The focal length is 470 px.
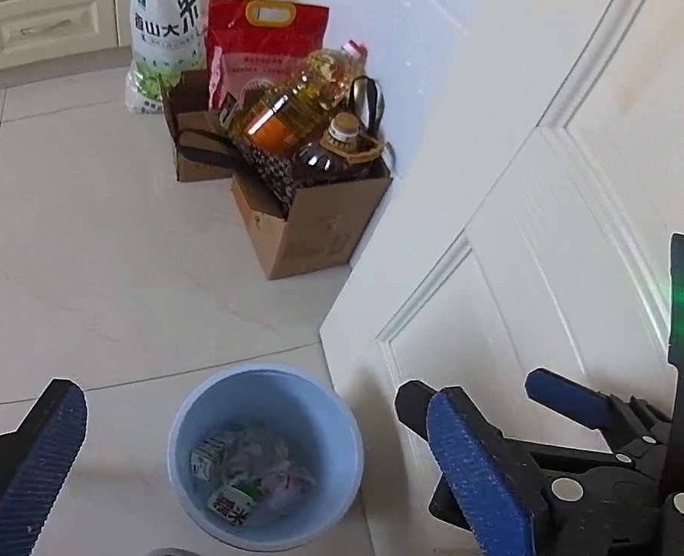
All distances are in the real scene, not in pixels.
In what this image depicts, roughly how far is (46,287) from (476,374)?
79.4 cm

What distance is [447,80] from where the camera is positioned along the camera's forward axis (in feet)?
1.37

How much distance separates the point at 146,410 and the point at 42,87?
95.0 centimetres

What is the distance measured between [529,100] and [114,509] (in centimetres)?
79.5

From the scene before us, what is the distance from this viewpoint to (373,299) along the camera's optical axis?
0.66 metres

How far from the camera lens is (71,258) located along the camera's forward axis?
2.780 feet

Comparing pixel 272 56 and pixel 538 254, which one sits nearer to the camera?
pixel 538 254

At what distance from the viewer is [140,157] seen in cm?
101.4

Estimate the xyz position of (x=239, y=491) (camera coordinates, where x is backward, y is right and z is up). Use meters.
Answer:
(-0.681, -0.149, -0.337)

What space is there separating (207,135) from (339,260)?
14.78 inches

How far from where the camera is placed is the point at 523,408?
0.39 meters

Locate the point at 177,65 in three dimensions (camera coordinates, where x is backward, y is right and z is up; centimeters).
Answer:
(-93.1, -34.9, 47.2)

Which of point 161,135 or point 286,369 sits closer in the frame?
point 286,369

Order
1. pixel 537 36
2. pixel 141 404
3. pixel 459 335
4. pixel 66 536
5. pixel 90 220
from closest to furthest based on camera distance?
1. pixel 537 36
2. pixel 459 335
3. pixel 66 536
4. pixel 141 404
5. pixel 90 220

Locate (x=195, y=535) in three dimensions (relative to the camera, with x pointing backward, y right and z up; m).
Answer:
(-0.669, -0.221, -0.426)

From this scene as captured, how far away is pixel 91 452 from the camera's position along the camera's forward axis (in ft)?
2.25

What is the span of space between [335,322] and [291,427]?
0.20 meters

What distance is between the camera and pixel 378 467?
0.70m

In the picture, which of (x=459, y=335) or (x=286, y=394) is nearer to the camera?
(x=459, y=335)

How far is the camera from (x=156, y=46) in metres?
0.88

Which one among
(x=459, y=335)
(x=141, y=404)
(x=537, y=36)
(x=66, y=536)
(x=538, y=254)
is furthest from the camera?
(x=141, y=404)

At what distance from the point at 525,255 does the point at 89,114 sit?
110.9cm

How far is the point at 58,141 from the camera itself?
0.98 meters
